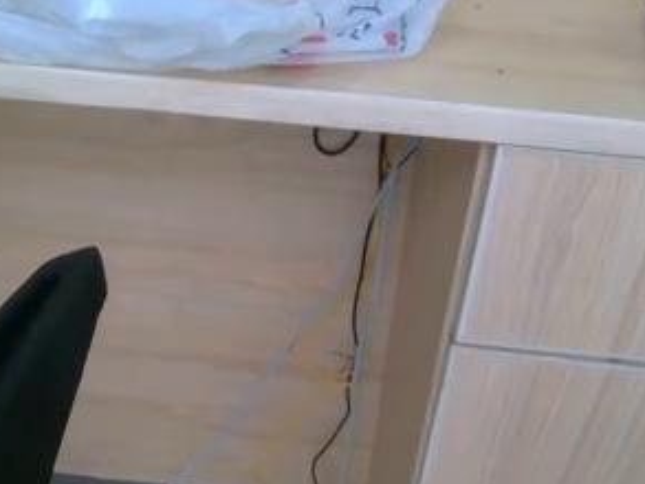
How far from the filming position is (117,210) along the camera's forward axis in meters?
0.933

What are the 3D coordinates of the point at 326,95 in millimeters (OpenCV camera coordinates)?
(2, -67, 339)

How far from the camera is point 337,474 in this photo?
3.723 ft

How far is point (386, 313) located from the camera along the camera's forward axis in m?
0.934

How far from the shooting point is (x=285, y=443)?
113.1 cm

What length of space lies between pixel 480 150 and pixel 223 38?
13.7cm

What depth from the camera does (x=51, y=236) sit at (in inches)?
38.11

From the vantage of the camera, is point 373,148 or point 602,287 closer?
point 602,287

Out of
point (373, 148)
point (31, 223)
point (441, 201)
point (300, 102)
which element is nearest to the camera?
point (300, 102)

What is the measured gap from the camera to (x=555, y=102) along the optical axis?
347mm

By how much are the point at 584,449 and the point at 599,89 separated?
238mm

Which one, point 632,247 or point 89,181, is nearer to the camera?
point 632,247

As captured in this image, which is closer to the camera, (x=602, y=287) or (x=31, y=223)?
(x=602, y=287)

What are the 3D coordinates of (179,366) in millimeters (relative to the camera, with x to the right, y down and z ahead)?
(-216, 190, 1069)

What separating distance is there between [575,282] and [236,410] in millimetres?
804

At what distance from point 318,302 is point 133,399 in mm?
357

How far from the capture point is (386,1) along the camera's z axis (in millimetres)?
387

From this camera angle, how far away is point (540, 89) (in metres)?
0.363

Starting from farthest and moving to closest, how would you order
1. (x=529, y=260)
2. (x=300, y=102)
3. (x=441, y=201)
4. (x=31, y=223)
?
1. (x=31, y=223)
2. (x=441, y=201)
3. (x=529, y=260)
4. (x=300, y=102)

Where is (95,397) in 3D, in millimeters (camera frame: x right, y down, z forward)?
(-357, 247, 1111)

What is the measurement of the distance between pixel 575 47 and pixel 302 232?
0.530 m

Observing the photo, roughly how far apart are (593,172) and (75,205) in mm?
741

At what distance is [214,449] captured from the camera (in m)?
1.147
